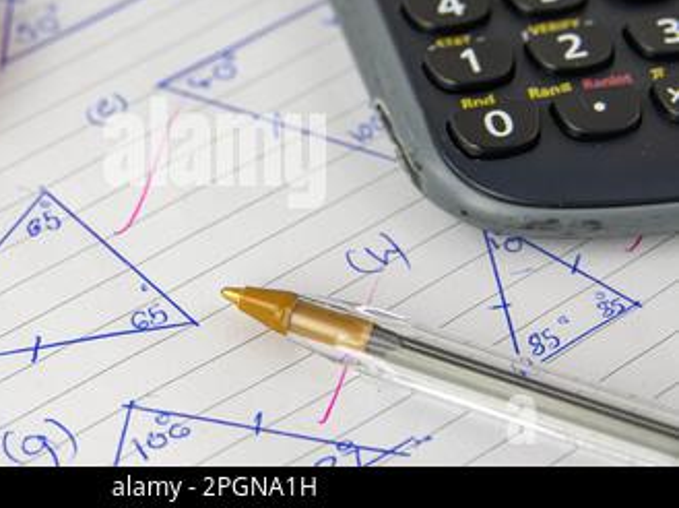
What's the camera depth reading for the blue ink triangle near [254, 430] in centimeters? Close to 24.8 cm.
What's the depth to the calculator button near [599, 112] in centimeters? Roughly 26.2 cm.
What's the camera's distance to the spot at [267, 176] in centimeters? Estimated at 27.4 cm.
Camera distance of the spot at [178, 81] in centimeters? That's 28.7 cm.
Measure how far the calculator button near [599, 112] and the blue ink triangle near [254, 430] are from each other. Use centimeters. 6.5 cm or so.
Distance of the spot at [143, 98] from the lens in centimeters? That's 28.5 cm.
